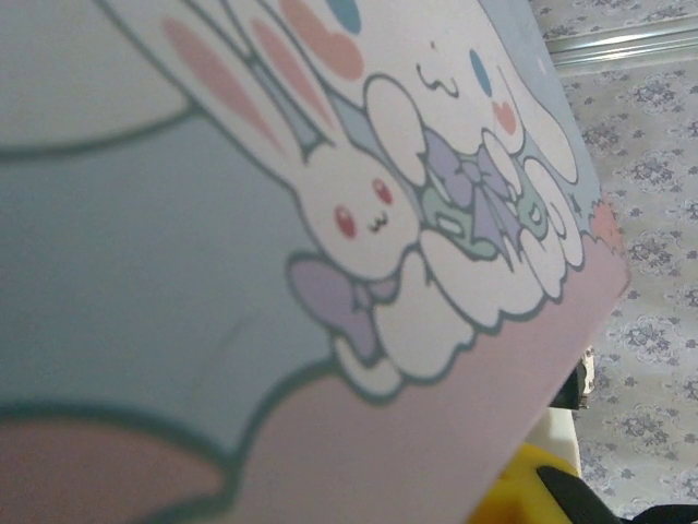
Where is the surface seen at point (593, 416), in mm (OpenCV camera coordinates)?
(321, 206, 568)

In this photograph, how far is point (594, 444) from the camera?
1.843 feet

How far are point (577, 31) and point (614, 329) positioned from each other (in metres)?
0.436

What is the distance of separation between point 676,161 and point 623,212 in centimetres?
9.5

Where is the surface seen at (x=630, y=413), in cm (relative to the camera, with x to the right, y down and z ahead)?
(36.1, 19.6, 55.2)

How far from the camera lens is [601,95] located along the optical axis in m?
0.638

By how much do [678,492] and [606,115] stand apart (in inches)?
20.20

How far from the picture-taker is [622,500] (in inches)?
21.19

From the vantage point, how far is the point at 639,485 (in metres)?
0.534

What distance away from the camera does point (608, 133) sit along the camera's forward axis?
626mm

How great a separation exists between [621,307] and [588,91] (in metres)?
0.330

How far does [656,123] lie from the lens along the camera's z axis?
1.968 feet

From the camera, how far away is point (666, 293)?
559 mm

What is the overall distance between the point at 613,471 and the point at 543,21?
0.628 meters

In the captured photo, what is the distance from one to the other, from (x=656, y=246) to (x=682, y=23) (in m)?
0.305

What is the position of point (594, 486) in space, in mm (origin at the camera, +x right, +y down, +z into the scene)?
(315, 292, 553)

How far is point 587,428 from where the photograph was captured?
1.869 ft

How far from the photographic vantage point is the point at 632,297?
22.68 inches
